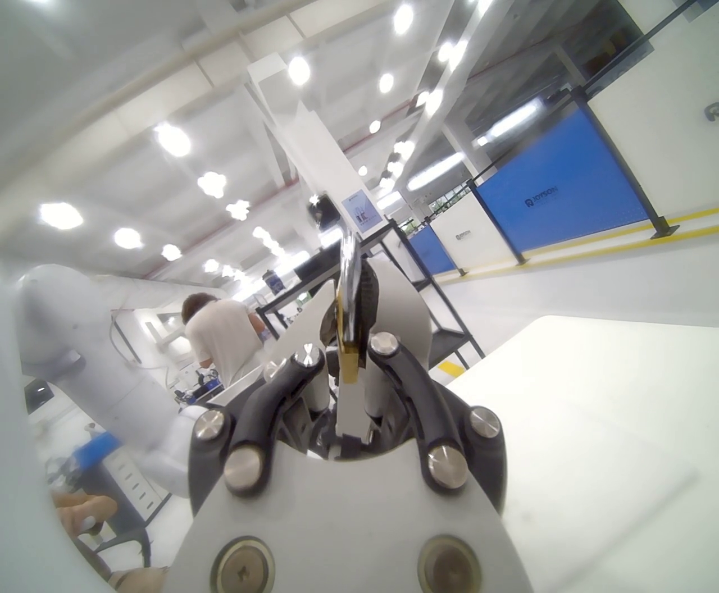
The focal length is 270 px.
<question>Identify whichever of the spot at <256, 187> and the spot at <582, 361> lies farther from the camera.</question>
<answer>spot at <256, 187></answer>
<question>Which is farther out, the spot at <597, 257> or the spot at <322, 173>?</question>
<answer>spot at <322, 173></answer>
<question>From the camera's viewpoint, is the spot at <481, 17> closer in than the spot at <405, 72>? (yes/no)</question>
<answer>yes</answer>
<question>What's the z-distance of the spot at <573, 201> from the camera? Give it in feet. Leave out the unit.</question>
<answer>7.1</answer>
<question>Length of the straight line joining the spot at <573, 201> and the spot at <481, 17>? Give it in feet. Leave out the unit.</question>
<answer>10.8</answer>
<question>distance the spot at <405, 72> and the spot at <582, 361>
Give it in feet. Leave out the unit.</question>
<answer>17.3</answer>
